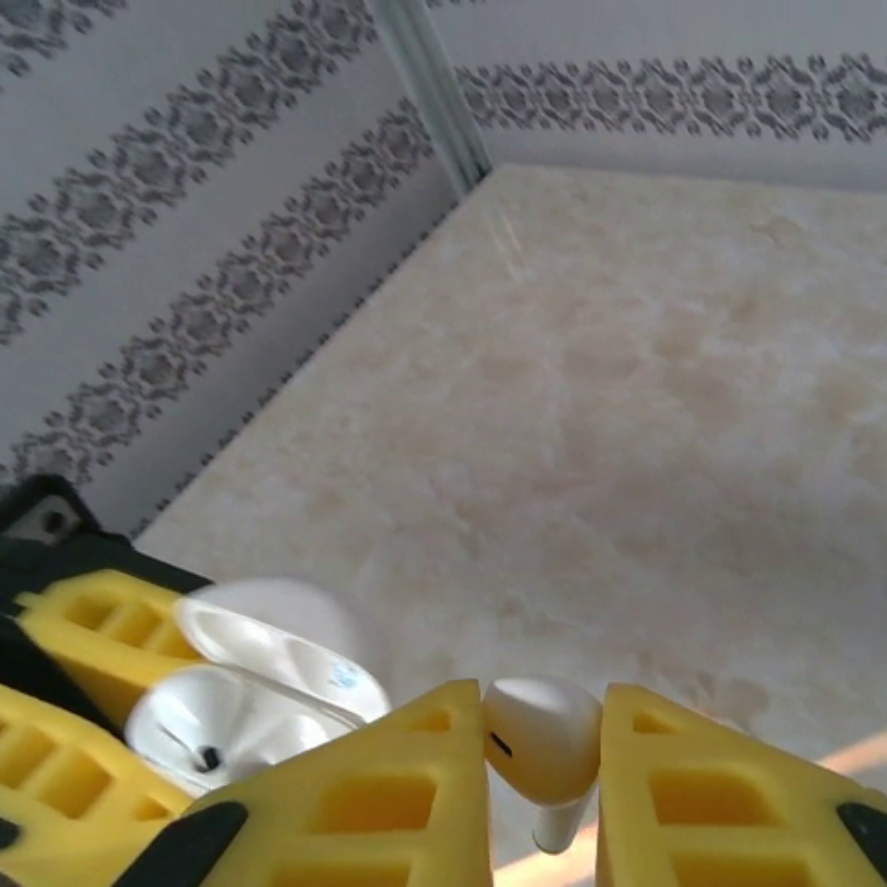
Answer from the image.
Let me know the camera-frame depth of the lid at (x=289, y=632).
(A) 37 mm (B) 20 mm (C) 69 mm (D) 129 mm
D
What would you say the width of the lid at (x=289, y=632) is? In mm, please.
20 mm
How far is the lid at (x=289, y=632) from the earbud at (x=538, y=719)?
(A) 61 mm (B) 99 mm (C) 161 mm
A
